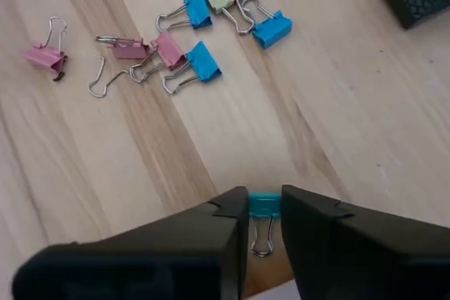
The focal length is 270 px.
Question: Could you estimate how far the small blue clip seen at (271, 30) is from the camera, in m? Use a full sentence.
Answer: The small blue clip seen at (271, 30) is at a depth of 0.111 meters.

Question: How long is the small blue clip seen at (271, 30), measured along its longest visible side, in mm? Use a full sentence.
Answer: The maximum extent of the small blue clip seen at (271, 30) is roughly 15 millimeters.

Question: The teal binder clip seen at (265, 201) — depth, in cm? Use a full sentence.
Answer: The range from the camera to the teal binder clip seen at (265, 201) is 10.1 centimeters.

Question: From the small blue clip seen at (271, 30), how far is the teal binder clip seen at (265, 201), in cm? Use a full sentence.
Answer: The 3D distance between the small blue clip seen at (271, 30) and the teal binder clip seen at (265, 201) comes to 7.0 centimeters.

